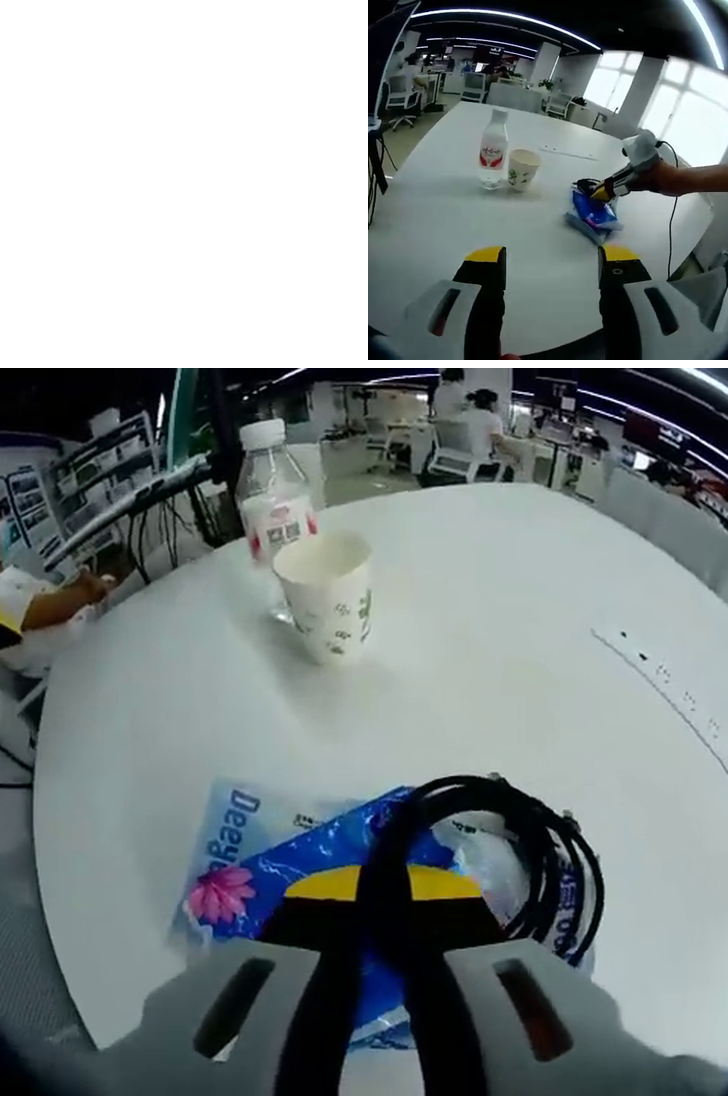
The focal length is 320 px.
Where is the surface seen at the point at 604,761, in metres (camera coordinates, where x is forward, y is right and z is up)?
(0.175, 0.164, -0.022)

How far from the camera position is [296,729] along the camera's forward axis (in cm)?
20.7

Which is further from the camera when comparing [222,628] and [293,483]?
[222,628]

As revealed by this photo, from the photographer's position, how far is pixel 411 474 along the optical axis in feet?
10.14

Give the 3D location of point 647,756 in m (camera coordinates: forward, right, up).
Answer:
(0.171, 0.212, -0.021)

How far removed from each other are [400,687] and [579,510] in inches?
29.72

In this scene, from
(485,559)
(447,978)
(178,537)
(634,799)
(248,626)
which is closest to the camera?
(447,978)

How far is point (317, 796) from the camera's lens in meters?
0.18

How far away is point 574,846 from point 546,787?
0.05 m

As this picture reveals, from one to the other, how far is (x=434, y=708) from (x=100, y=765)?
272 mm

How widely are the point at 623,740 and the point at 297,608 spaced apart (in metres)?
0.25

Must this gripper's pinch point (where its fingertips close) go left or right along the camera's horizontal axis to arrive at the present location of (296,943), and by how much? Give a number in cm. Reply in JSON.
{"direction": "left", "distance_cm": 3.3}

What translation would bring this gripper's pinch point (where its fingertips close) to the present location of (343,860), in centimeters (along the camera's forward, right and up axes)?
(1.0, -2.6, -0.7)

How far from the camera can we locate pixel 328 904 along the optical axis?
8.4cm

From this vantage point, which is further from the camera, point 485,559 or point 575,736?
point 485,559

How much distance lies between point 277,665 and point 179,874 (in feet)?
0.55

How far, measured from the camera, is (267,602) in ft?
0.96

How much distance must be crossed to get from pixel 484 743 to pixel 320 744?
0.10 m

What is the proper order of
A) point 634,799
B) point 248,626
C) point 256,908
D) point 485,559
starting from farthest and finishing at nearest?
1. point 485,559
2. point 248,626
3. point 634,799
4. point 256,908

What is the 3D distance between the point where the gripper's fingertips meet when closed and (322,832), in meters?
0.04

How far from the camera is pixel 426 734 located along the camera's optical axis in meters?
0.20

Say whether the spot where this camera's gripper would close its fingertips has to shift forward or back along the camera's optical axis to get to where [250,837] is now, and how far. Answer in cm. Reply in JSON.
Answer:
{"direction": "forward", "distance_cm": 2.3}

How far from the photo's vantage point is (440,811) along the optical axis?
0.445 ft

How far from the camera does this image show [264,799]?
16.3cm

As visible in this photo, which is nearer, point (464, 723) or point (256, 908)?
point (256, 908)

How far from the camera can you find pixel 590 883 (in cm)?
12.0

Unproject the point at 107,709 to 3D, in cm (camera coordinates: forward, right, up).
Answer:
(23.4, -24.5, 1.9)
